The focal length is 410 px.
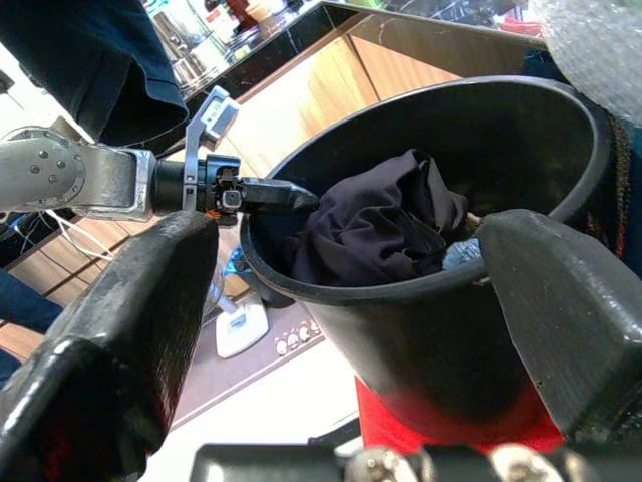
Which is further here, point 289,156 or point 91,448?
point 289,156

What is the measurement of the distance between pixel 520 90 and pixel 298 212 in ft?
0.77

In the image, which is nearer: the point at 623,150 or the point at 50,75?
the point at 623,150

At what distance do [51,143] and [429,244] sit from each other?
0.33 meters

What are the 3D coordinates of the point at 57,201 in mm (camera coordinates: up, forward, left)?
(26, 292, 190)

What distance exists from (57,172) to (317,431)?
1.10 meters

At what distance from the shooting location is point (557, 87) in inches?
12.47

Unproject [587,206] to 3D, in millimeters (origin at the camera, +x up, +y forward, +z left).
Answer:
(17, 230, -156)

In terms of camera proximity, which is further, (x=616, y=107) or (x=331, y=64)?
(x=331, y=64)

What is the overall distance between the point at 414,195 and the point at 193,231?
15.16 inches

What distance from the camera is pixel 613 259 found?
6.7 cm

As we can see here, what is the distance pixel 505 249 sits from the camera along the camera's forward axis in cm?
9.0

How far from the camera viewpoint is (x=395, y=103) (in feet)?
1.54

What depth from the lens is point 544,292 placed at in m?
0.07

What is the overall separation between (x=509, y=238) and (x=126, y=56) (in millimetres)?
426

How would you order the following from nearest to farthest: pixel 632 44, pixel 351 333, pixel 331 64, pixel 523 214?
pixel 523 214
pixel 632 44
pixel 351 333
pixel 331 64

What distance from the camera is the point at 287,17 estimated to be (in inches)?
53.32

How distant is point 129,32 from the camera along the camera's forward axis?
0.41 meters

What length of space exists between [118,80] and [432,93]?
0.33 meters

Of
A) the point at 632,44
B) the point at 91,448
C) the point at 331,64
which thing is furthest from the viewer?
the point at 331,64

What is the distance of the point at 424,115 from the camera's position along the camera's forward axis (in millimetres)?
462

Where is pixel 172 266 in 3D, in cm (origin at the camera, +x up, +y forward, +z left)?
(-0.5, 7.1, 2.6)

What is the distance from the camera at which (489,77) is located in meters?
0.40
